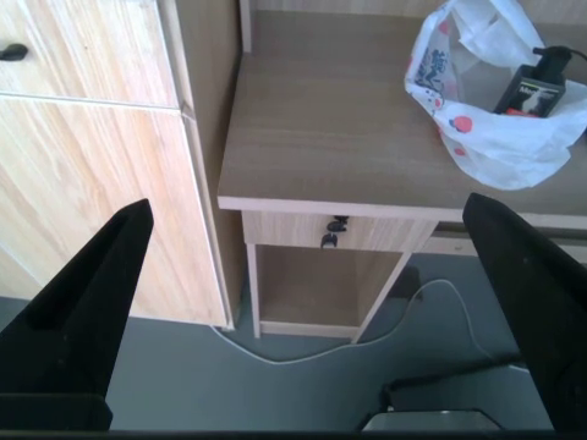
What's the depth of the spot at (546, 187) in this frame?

593 mm.

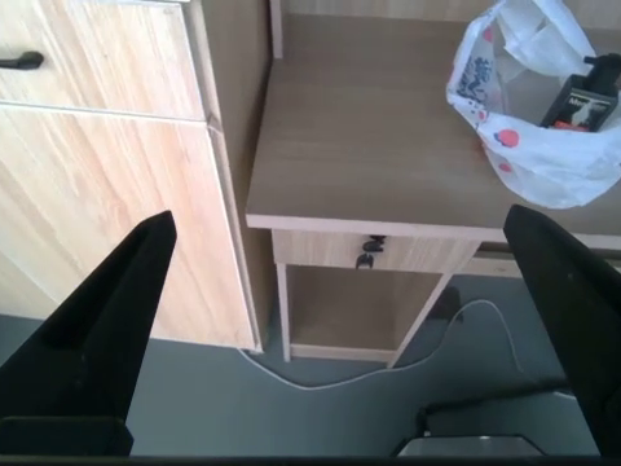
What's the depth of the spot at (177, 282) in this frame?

821 mm.

